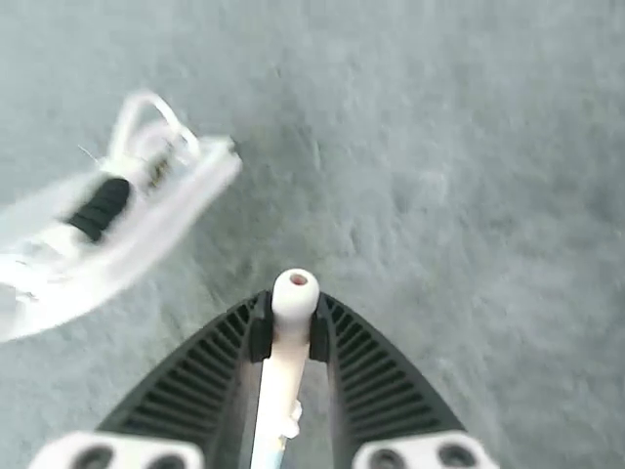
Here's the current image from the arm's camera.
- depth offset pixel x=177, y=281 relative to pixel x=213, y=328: 239mm
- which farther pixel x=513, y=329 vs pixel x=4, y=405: pixel x=4, y=405
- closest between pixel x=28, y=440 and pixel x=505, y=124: pixel x=505, y=124
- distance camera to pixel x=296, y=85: 346mm
